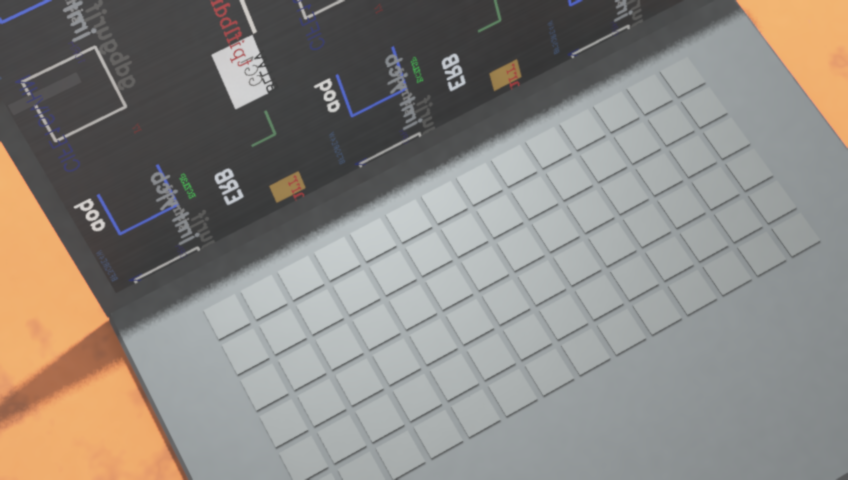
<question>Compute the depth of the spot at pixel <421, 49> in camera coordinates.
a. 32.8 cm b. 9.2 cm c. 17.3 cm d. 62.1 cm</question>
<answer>d.</answer>
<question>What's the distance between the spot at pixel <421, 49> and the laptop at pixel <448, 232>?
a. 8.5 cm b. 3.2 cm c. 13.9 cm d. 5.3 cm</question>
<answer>a.</answer>
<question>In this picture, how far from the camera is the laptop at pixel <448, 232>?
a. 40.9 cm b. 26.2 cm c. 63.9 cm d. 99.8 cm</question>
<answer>c.</answer>
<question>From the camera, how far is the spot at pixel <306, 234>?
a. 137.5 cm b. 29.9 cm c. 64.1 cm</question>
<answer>c.</answer>
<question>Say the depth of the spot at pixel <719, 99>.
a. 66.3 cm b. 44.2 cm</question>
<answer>a.</answer>
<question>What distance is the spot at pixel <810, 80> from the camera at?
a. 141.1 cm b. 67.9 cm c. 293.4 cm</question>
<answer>b.</answer>
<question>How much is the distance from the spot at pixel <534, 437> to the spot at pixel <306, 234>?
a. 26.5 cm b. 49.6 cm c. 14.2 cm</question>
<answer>c.</answer>
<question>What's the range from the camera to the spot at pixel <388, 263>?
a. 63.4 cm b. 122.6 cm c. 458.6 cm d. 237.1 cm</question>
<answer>a.</answer>
